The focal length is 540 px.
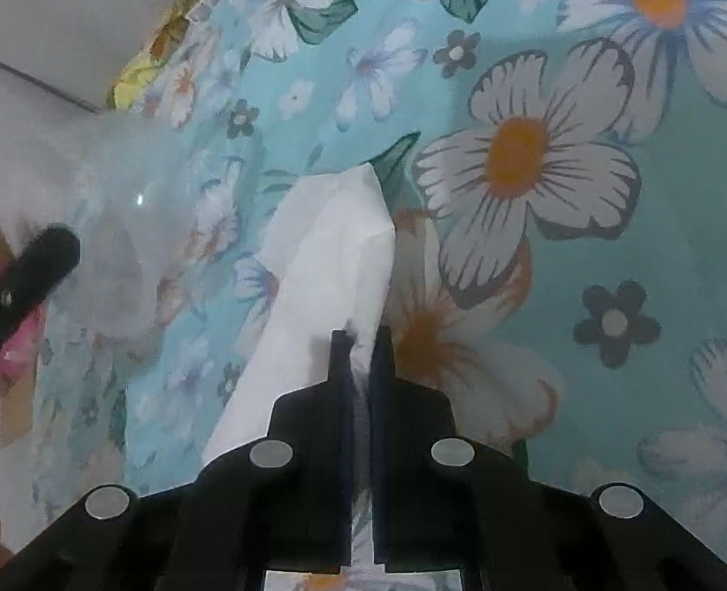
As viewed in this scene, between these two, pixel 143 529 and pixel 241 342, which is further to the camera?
pixel 241 342

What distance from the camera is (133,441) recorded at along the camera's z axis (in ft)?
0.871

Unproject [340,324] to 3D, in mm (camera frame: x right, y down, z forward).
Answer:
(-6, 7, 134)

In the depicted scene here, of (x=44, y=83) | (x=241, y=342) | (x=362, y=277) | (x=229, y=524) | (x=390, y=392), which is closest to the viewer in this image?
(x=229, y=524)

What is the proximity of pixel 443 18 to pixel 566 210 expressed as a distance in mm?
103

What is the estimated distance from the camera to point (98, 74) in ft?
3.162

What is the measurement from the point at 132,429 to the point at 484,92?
0.242 meters

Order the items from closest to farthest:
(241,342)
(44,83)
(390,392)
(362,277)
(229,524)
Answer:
1. (229,524)
2. (390,392)
3. (362,277)
4. (241,342)
5. (44,83)

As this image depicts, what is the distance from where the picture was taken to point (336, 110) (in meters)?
0.227

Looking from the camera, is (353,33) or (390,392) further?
(353,33)

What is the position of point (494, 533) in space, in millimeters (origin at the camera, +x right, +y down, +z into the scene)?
(18, 33, 68)

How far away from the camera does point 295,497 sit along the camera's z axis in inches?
3.21

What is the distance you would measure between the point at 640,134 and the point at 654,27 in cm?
3.7

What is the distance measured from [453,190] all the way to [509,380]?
2.55 inches

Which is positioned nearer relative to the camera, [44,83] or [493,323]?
[493,323]

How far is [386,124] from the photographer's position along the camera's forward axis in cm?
20.1

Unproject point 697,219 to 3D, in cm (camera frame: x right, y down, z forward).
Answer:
(8.1, -1.6, 11.2)

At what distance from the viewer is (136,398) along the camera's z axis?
0.902ft

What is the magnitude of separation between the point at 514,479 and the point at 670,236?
0.251ft

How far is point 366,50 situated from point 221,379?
6.18 inches

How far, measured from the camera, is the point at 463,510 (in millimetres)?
78

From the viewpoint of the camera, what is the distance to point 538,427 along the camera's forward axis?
12.8 centimetres

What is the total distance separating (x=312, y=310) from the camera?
14.3 centimetres
